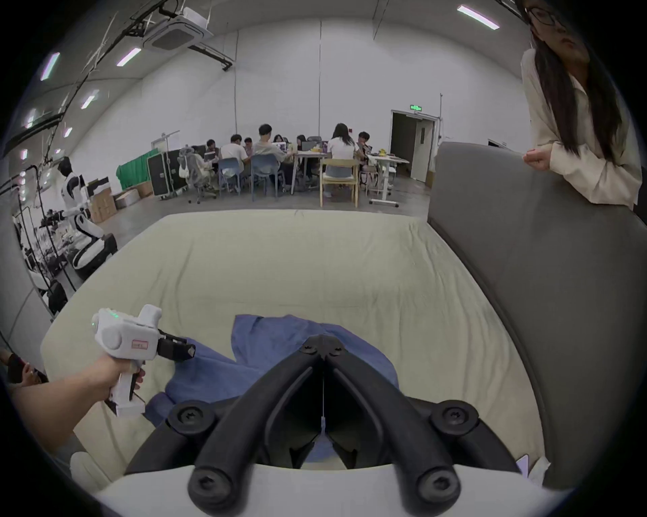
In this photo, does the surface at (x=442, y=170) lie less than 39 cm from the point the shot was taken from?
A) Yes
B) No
B)
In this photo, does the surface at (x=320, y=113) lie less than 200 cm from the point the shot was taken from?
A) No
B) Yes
A)
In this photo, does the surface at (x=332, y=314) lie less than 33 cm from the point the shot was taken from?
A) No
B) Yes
A)
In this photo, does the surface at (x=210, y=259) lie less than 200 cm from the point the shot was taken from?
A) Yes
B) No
A)
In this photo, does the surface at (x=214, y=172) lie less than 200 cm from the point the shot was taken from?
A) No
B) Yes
A)
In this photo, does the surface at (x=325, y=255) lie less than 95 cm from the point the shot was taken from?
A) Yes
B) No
A)
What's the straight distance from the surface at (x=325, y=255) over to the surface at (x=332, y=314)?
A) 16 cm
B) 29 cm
B)
